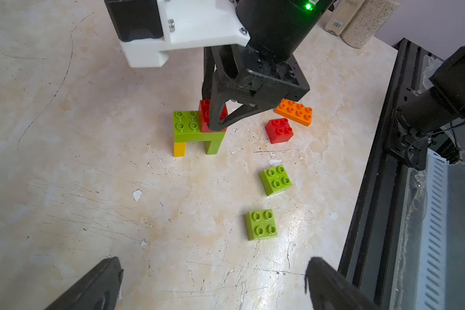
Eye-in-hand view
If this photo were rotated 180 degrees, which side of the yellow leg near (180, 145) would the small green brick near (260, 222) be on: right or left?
Left.

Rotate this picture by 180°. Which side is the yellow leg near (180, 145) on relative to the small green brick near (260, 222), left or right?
Right.

